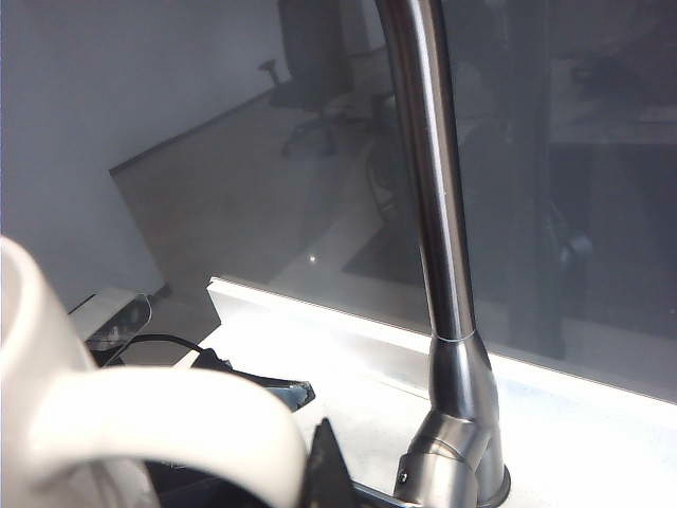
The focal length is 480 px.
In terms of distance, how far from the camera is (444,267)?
23.8 centimetres

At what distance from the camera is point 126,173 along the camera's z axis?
21.04 inches

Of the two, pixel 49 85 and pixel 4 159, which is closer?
pixel 49 85

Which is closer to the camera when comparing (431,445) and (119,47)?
(431,445)

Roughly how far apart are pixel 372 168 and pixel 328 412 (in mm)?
227

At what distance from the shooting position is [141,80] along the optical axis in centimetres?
43.2

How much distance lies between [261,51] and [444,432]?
0.278 m

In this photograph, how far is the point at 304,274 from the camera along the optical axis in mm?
456

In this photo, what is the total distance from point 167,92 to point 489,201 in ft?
0.959

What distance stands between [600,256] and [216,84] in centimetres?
30.2

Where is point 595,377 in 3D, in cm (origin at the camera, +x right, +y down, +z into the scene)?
(17.0, 8.5, 32.9)

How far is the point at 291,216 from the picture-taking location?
16.50 inches

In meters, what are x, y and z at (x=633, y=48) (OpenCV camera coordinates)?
(0.130, -0.092, 0.217)

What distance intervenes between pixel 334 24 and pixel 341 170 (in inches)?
3.94

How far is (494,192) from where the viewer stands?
0.295 metres

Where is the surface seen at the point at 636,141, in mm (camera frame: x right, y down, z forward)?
(143, -55, 237)

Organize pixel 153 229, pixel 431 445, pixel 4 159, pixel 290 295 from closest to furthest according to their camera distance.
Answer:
pixel 431 445
pixel 290 295
pixel 153 229
pixel 4 159

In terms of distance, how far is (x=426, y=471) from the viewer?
264 mm

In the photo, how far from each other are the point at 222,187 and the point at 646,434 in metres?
0.384

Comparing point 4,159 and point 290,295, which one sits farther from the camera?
point 4,159

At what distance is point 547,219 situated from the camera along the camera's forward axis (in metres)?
0.286

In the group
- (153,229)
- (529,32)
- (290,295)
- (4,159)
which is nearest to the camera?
(529,32)

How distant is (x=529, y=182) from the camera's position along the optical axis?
0.919 ft
